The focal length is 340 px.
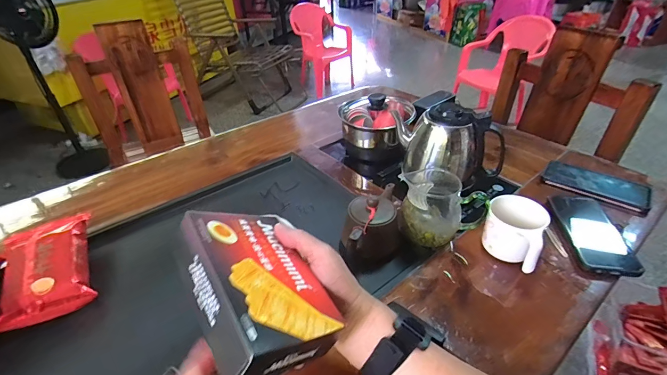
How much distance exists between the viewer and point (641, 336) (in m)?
0.907

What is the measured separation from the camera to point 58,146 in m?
2.183

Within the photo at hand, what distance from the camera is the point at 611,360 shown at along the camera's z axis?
888mm

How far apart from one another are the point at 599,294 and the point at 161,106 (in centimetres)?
155.7

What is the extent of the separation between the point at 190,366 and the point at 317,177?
465mm

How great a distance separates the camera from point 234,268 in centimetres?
26.5

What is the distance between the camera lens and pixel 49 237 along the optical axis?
0.494 metres

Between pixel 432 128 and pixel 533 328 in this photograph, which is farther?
pixel 432 128

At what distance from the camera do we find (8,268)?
1.512ft

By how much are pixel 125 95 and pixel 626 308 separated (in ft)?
6.170

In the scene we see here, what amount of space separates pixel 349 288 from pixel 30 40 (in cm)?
218.7

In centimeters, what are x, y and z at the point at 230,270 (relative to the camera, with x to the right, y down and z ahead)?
(-8.0, 6.5, 26.2)

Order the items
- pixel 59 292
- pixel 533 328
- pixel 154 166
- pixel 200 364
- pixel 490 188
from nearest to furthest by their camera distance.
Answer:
pixel 200 364, pixel 533 328, pixel 59 292, pixel 490 188, pixel 154 166

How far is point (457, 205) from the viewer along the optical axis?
47.6 cm

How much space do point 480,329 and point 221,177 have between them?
53.2cm

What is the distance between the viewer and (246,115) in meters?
2.781

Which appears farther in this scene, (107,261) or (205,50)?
(205,50)

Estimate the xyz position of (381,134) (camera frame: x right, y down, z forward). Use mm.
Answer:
(99, -110, 696)

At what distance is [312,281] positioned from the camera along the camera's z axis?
12.15 inches

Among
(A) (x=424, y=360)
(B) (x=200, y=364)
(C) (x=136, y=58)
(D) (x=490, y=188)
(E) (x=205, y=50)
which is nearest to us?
(B) (x=200, y=364)

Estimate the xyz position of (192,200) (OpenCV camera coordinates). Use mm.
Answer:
(-266, 24, 633)

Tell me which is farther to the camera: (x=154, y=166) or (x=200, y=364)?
(x=154, y=166)

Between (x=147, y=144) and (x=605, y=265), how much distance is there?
1.570 metres
